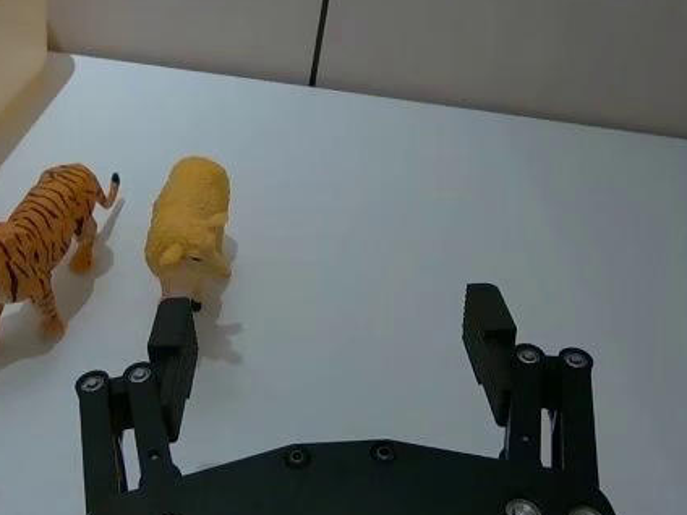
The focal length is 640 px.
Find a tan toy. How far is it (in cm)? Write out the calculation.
Pixel: (192, 206)
Endpoints: (149, 229), (224, 229)
Apparent size = 224 - 149 = 75 px
Real size ≈ 2.7 cm
Depth = focal length * real size / apparent size = 640 * 2.7 / 75 = 23.0 cm
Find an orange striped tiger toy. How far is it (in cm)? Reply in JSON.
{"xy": [4, 268], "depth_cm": 21.6}
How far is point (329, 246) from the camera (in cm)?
32.9
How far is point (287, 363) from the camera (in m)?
0.263
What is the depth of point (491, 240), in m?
0.353
